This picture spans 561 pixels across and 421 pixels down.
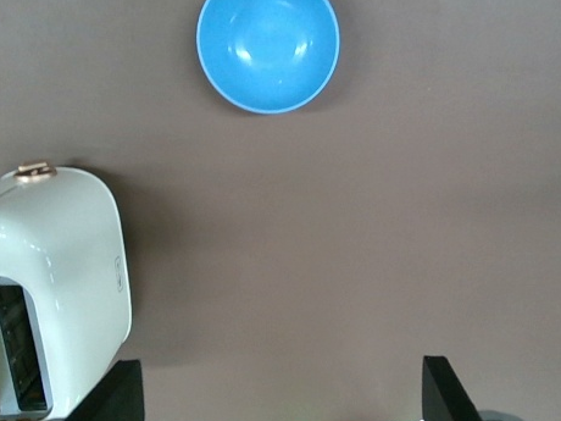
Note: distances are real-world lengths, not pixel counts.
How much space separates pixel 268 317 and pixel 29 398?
10.38 inches

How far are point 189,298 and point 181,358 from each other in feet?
0.290

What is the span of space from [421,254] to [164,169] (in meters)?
0.321

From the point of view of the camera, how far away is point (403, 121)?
0.517 meters

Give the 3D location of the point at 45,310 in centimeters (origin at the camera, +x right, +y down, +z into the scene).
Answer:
(-19.8, 8.4, 41.7)

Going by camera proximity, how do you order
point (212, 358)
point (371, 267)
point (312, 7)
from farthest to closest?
point (212, 358)
point (371, 267)
point (312, 7)

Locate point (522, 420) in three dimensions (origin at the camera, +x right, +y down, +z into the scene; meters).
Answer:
(0.343, 0.298, 0.656)

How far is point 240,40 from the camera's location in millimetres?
480

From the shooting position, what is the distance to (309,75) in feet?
1.551

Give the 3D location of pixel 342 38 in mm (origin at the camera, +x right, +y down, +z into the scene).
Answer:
(65, -183, 491)

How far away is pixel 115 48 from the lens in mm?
499

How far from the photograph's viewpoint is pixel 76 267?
0.445 meters

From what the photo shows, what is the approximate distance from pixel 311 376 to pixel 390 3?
1.539ft

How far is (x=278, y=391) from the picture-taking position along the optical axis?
0.642 m

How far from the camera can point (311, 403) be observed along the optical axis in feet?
2.128

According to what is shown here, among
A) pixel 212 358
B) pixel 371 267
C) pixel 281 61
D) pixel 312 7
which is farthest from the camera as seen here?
pixel 212 358

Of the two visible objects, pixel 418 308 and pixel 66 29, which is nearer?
pixel 66 29

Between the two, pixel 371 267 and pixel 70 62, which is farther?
pixel 371 267

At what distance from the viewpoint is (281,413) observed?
0.655 m

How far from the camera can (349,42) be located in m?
0.491

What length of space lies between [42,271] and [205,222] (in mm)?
193

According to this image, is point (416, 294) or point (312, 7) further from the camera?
point (416, 294)

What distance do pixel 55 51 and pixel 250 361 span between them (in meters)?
0.430
